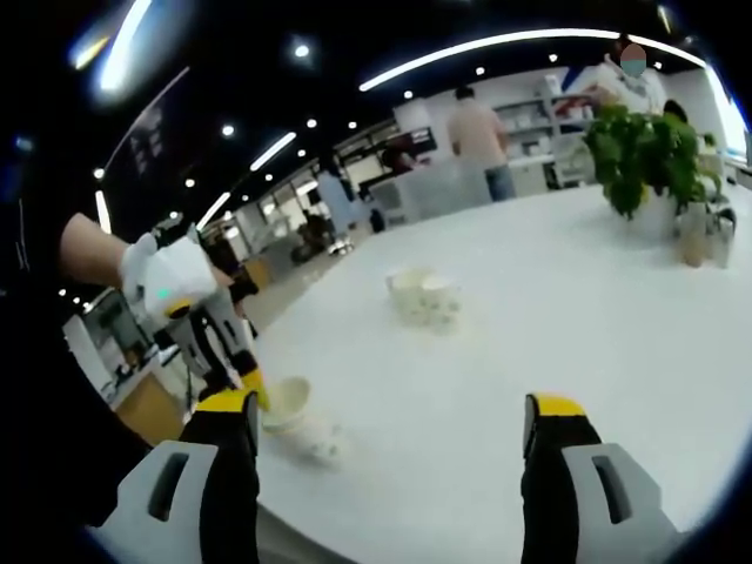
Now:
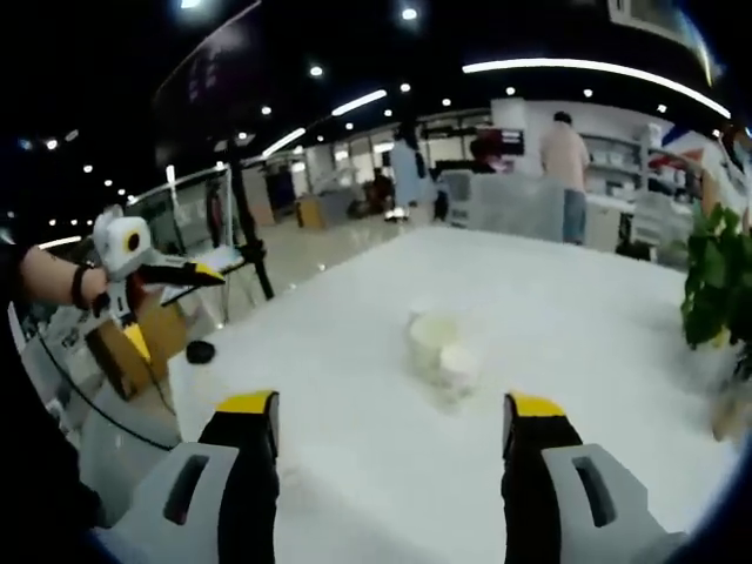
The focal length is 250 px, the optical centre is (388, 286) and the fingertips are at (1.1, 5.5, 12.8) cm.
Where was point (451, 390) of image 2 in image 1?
[441, 309]
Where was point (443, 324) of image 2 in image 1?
[417, 272]
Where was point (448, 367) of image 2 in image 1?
[430, 288]
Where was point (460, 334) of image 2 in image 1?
[433, 272]
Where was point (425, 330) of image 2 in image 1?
[404, 279]
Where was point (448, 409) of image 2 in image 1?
[443, 330]
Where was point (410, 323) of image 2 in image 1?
[390, 284]
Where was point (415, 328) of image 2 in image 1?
[395, 282]
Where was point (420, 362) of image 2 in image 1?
[408, 308]
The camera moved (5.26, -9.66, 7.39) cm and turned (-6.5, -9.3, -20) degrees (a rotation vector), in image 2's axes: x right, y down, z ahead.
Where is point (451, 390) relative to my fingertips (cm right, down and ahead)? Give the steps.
Same point in image 1: (441, 309)
Lens distortion: too large to triangulate
Depth by eye ≈ 27.5 cm
Right of the camera ≈ 7.6 cm
Down from the camera ≈ 12.5 cm
Offset = (right, down, depth) - fingertips = (7.6, 12.5, 27.5) - (1.1, 5.5, 12.8) = (6.5, 7.0, 14.7) cm
Is that point where the fingertips would close? no
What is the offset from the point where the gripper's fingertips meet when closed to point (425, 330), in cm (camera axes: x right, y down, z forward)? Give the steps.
Same point in image 1: (404, 279)
Lens distortion: small
With the camera's turn undone = (404, 279) rotated by (6.5, 9.3, 20) degrees = (452, 264)
Parallax in y = 264 - 330 = -66 px
Pixels from centre = 264 - 286 = -22 px
Depth = (focal length * move down - pixels from centre * move ahead) / parallax = (250 * (-9.66) - (-22) * 7.39) / (-66) = (-2415 - (-162.58)) / (-66) = -2252.42 / (-66) = 34.1 cm
Right of the camera ≈ 5.2 cm
Down from the camera ≈ 6.2 cm
Offset = (right, down, depth) - fingertips = (5.2, 6.2, 34.1) - (1.1, 5.5, 12.8) = (4.1, 0.7, 21.3) cm
Is that point where the fingertips would close? no
